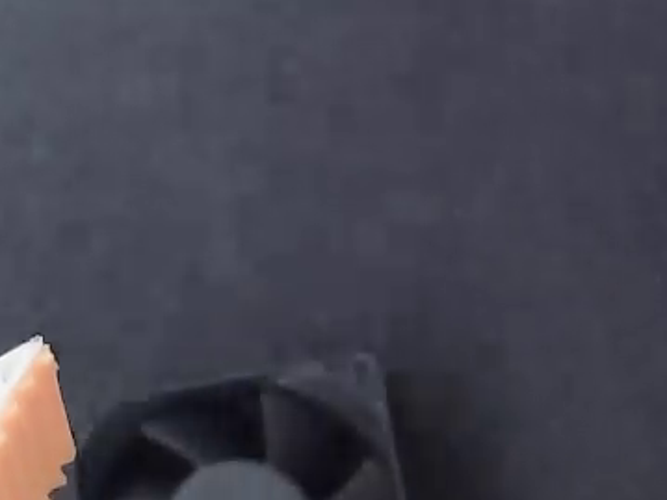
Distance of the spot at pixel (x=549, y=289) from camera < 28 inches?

yes

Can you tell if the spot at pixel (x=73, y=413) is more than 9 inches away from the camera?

yes

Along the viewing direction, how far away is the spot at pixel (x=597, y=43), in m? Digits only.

0.342

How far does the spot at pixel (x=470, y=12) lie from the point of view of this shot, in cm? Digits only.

35.4

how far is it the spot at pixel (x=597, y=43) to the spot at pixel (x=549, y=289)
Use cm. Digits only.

9.4

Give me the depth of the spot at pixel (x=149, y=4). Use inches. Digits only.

14.8

